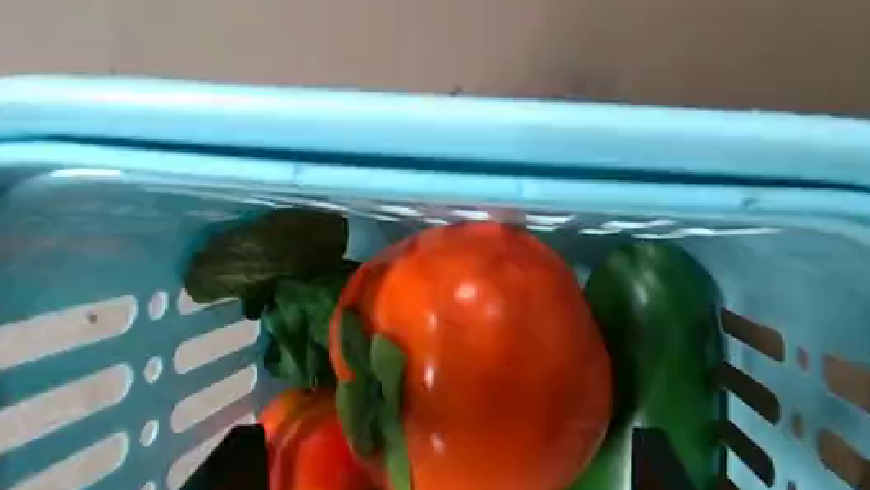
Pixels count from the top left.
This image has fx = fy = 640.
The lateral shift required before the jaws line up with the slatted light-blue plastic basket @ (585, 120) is 0.021 m to the right.
